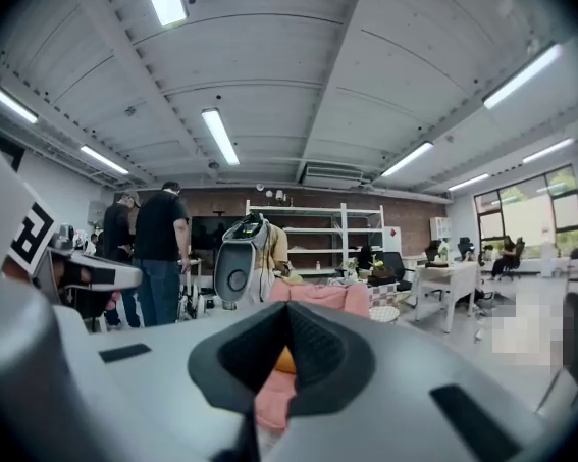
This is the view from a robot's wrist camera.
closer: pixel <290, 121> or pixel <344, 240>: pixel <290, 121>
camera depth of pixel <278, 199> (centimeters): 301
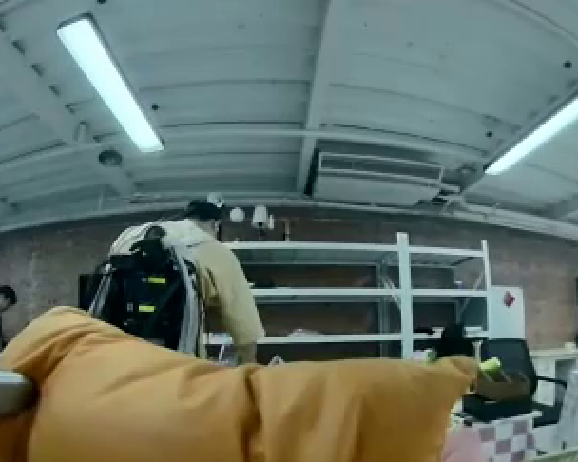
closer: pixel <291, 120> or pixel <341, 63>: pixel <341, 63>
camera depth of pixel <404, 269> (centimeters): 250
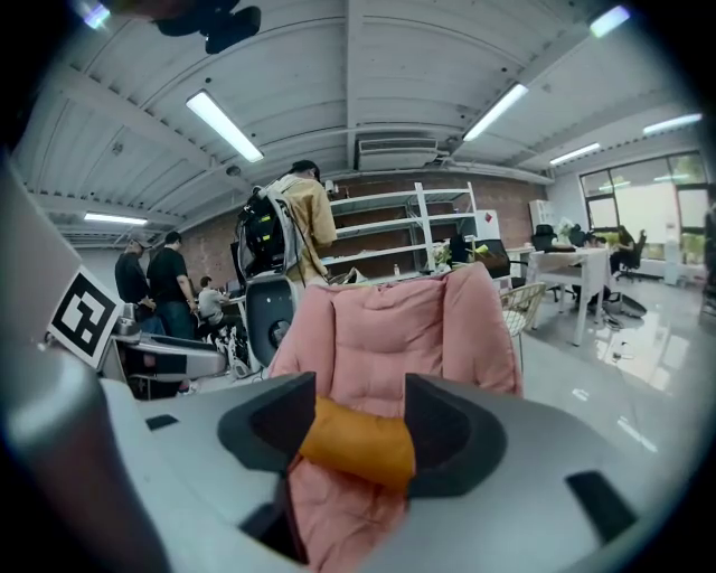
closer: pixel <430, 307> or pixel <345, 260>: pixel <430, 307>
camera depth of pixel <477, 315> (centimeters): 34
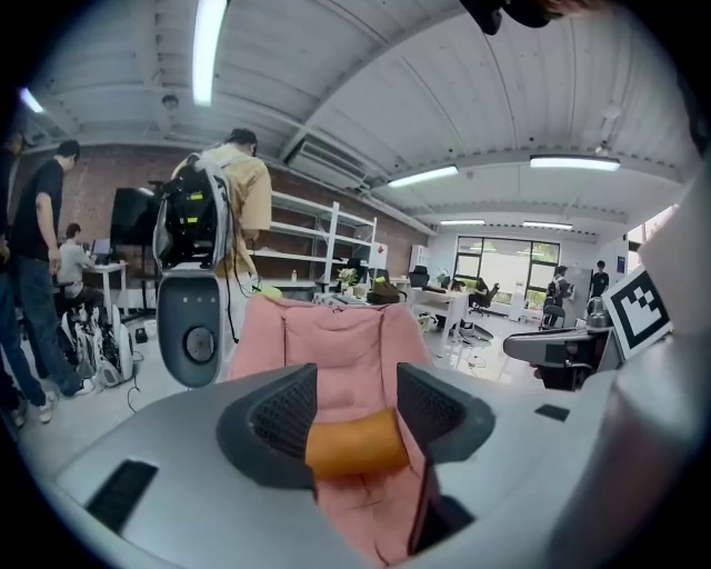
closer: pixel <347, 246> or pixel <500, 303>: pixel <347, 246>
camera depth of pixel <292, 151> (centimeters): 218
